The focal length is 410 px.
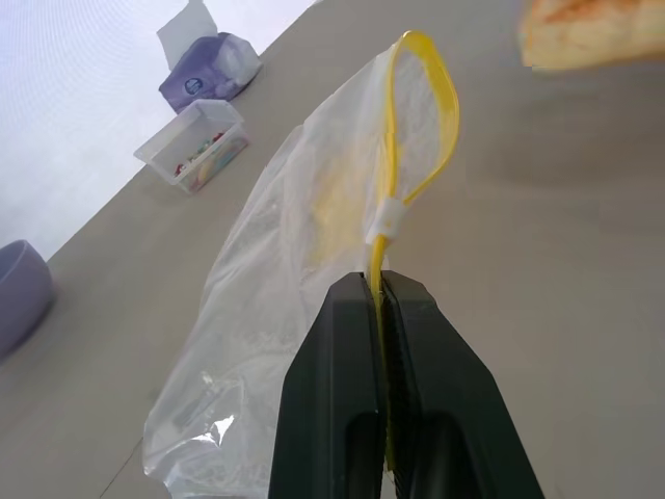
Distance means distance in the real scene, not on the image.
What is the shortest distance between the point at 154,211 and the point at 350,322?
17.48 inches

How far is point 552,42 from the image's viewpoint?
0.19m

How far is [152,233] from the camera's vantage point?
1.387 feet

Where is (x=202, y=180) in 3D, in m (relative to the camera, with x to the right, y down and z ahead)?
(-0.138, -0.077, 0.436)

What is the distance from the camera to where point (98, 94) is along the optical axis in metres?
0.73

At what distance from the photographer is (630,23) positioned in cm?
16.9

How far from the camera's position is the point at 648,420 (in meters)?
0.11

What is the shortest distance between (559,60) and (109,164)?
0.78 metres

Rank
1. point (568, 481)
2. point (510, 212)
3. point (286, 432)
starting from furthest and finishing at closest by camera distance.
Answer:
1. point (510, 212)
2. point (568, 481)
3. point (286, 432)

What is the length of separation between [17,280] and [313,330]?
0.44 metres

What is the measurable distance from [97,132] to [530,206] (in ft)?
2.59

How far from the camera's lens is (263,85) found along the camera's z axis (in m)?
0.56

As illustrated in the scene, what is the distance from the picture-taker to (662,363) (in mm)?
119

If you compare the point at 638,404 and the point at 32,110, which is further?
the point at 32,110

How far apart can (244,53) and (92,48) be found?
0.31m

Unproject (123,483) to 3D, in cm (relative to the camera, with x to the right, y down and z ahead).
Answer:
(-10.1, 11.2, 19.8)

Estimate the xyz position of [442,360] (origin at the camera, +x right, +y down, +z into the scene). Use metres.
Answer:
(0.018, 0.017, 0.066)

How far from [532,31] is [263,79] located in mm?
451

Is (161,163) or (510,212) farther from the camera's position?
(161,163)

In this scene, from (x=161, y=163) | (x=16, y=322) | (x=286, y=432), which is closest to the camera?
(x=286, y=432)

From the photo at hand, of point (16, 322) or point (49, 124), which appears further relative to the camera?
point (49, 124)

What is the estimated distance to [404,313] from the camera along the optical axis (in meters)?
0.07

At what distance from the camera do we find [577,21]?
0.18 meters
